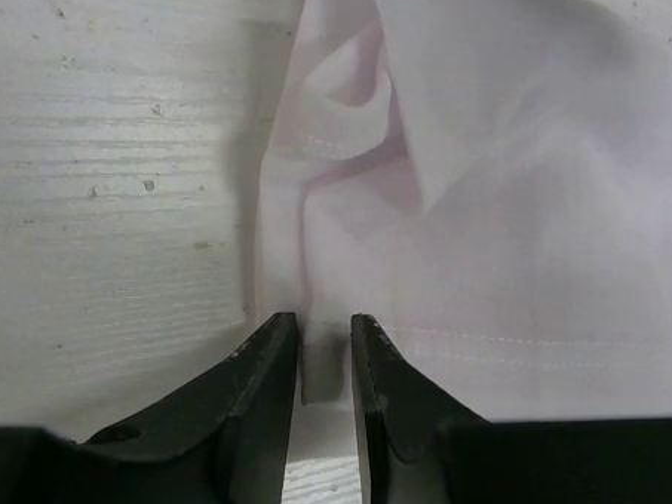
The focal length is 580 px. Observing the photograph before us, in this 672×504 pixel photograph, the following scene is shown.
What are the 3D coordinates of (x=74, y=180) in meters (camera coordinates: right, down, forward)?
(-0.062, -0.017, 0.137)

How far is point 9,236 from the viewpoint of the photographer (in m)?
0.130

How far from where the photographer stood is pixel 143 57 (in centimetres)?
14.6

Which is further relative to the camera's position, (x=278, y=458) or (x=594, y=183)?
(x=594, y=183)

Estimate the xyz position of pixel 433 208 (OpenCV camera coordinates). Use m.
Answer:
(0.032, -0.014, 0.187)

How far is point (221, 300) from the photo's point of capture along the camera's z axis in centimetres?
15.4

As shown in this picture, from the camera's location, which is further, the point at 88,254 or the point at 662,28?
the point at 662,28

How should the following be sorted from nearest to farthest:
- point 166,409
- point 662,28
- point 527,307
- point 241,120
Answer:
point 166,409, point 241,120, point 527,307, point 662,28

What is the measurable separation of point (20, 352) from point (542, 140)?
17.8cm

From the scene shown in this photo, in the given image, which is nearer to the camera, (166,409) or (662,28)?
(166,409)

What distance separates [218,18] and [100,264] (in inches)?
2.84

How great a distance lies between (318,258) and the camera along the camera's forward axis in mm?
165

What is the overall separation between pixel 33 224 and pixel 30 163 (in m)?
0.014

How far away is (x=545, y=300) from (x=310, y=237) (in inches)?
3.82

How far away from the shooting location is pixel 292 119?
0.162m

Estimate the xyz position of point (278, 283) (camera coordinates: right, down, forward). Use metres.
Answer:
(-0.016, 0.009, 0.159)

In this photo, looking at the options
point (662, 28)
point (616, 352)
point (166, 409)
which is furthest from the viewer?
point (662, 28)

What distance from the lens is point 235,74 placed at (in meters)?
0.157

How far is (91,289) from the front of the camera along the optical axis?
13.8cm

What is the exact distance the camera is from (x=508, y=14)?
0.672ft

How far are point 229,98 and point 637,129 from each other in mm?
173

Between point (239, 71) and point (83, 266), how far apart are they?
6.6 centimetres

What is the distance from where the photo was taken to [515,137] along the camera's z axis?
20.3 cm
